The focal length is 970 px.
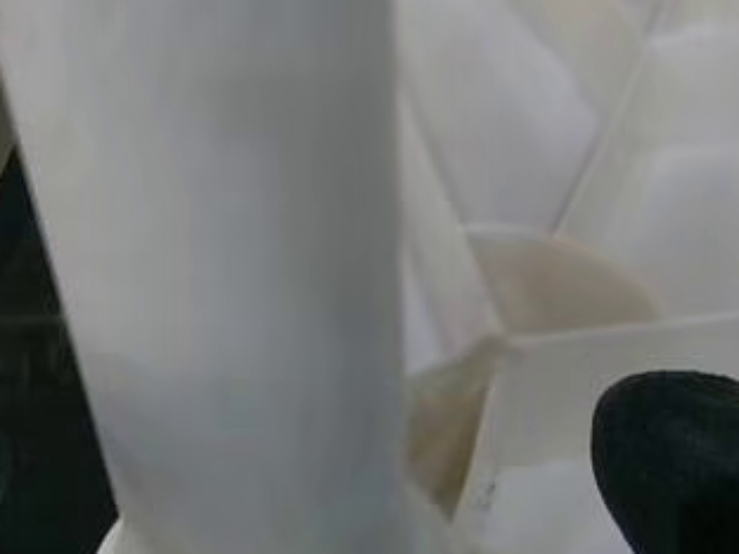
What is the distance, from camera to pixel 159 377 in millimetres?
95

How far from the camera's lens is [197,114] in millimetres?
82

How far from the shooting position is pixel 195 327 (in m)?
0.09

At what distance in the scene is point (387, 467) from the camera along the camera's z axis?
115mm

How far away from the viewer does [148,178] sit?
85 millimetres

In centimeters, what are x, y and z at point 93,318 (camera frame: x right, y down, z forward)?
(-2.8, 0.4, 9.5)

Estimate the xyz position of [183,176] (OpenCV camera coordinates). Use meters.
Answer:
(-0.016, -0.009, 0.084)

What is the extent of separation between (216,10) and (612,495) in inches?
2.42

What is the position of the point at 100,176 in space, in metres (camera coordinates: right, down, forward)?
(-0.024, -0.009, 0.085)

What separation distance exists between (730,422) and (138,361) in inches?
2.14

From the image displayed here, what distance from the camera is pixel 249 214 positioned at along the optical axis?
87 mm

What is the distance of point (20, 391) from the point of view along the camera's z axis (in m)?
0.23

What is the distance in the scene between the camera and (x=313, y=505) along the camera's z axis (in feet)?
0.35

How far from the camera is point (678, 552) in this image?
87 mm

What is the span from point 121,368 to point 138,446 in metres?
0.01
